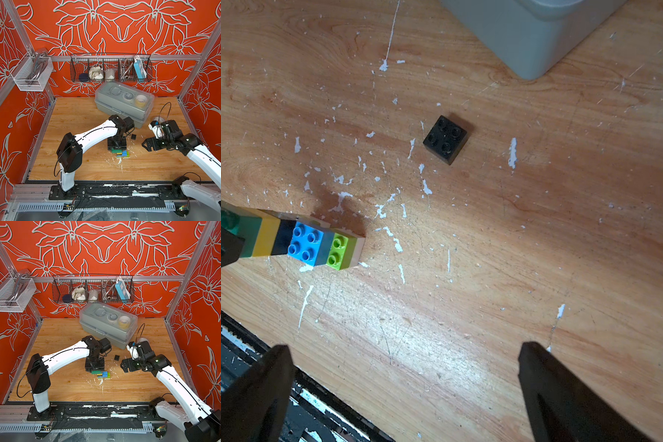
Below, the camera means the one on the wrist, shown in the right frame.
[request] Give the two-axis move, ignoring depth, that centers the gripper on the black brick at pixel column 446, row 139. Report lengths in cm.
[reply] right 3.7 centimetres, up 4.2 centimetres
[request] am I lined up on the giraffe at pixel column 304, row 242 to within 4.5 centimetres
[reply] nope
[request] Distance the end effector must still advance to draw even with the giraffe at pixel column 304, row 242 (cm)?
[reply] 13.5 centimetres
